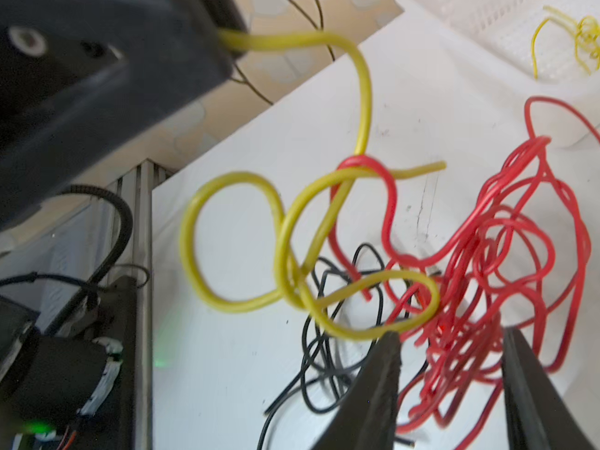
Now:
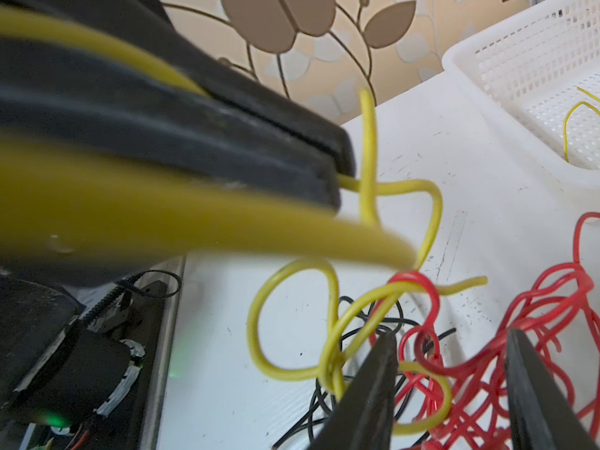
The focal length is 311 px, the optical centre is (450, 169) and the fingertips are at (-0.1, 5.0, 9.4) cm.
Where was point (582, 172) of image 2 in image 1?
[551, 87]
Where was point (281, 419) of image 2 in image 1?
[275, 386]
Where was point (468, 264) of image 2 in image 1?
[448, 210]
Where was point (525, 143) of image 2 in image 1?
[490, 67]
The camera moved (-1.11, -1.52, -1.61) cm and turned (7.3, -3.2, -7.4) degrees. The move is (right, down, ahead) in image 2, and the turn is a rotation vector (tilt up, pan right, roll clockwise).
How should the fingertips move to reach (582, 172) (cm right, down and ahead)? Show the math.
In image 1: (551, 87)
Lens distortion: small, but non-square pixels can throw off triangulation
Depth by eye ≈ 21.1 cm
Right of the camera = (x - centre x) * depth / focal length = (582 - 450) * 21.1 / 311 = 9.0 cm
Down from the camera = (y - centre y) * depth / focal length = (172 - 169) * 21.1 / 311 = 0.2 cm
From the fingertips = (right, down, depth) - fingertips = (9.0, 0.2, 21.1) - (-0.1, 5.0, 9.4) = (9.1, -4.8, 11.7) cm
Is that point where the fingertips would close? no
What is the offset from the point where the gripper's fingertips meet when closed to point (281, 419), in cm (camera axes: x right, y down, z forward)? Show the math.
In image 1: (275, 386)
Lens distortion: small, but non-square pixels can throw off triangulation
Depth by eye ≈ 25.0 cm
Right of the camera ≈ -13.6 cm
Down from the camera ≈ 18.9 cm
From the fingertips = (right, down, depth) - fingertips = (-13.6, 18.9, 25.0) - (-0.1, 5.0, 9.4) = (-13.5, 13.9, 15.6) cm
Is that point where the fingertips would close? no
